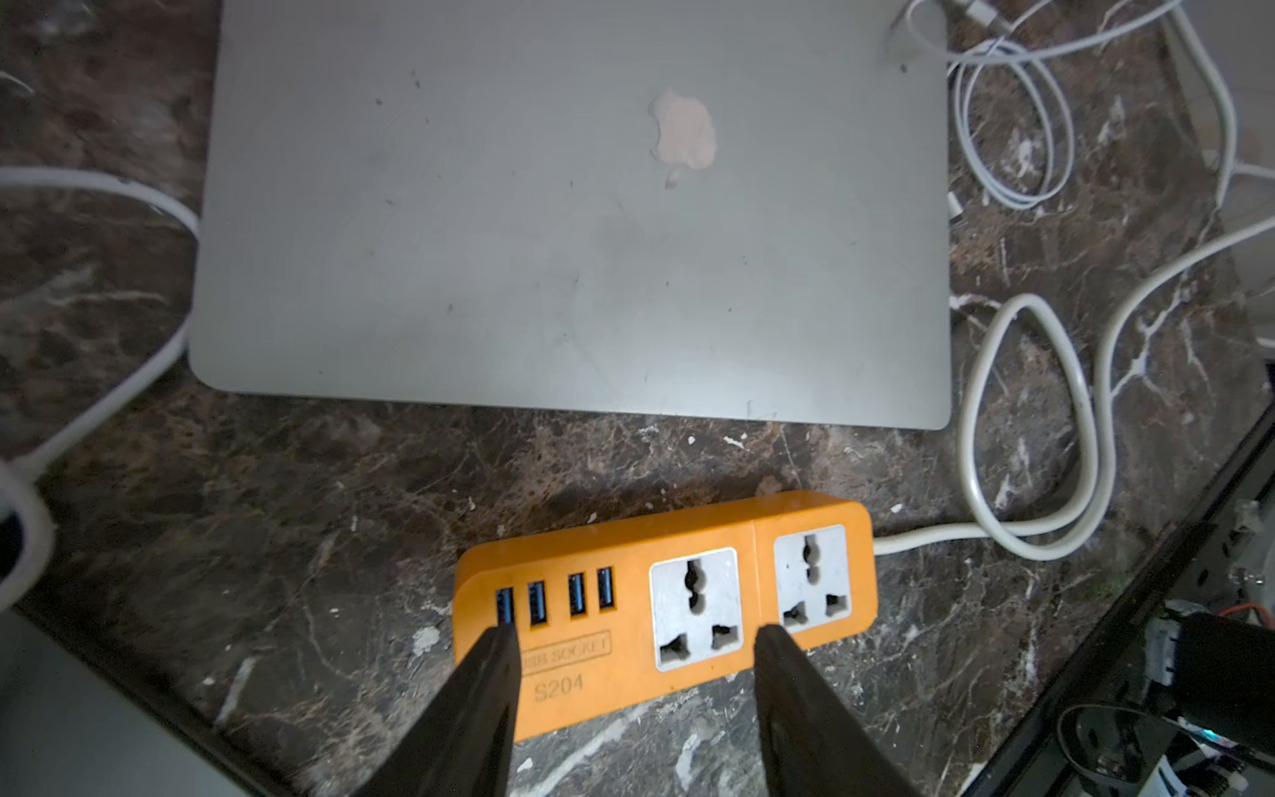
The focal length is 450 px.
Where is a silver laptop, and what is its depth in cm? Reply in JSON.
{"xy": [608, 206], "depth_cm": 16.8}
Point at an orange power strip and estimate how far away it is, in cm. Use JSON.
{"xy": [701, 574], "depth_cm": 15.6}
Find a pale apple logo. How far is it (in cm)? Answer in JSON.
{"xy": [688, 137], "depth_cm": 18.1}
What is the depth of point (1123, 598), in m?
0.28
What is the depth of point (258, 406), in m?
0.14
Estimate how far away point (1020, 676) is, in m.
0.25
